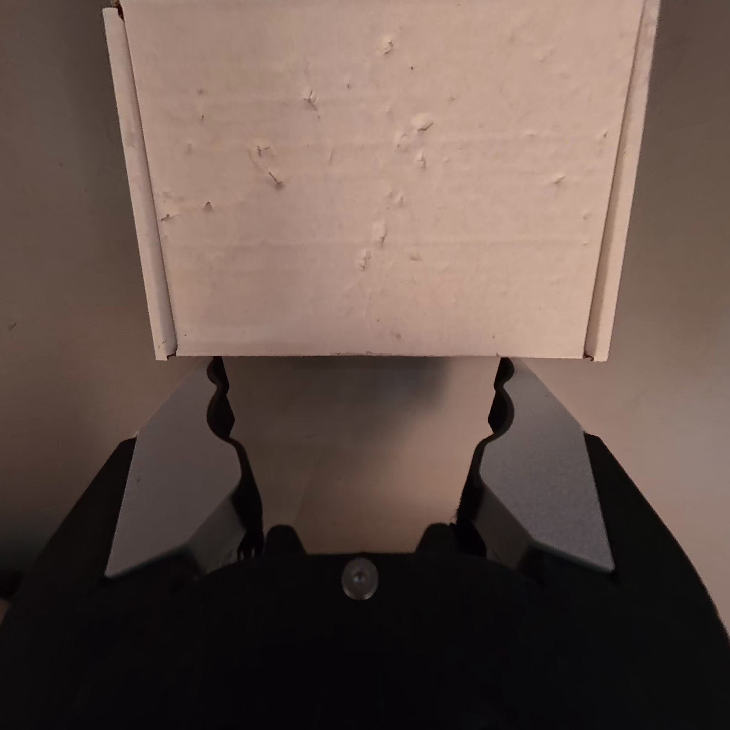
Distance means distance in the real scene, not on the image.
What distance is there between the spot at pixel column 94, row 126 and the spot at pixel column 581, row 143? 204 mm.
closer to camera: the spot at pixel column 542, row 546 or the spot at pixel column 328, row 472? The spot at pixel column 542, row 546.
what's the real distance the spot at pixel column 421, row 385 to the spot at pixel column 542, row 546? 111 mm.
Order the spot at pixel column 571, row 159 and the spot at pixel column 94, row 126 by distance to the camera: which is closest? The spot at pixel column 571, row 159.
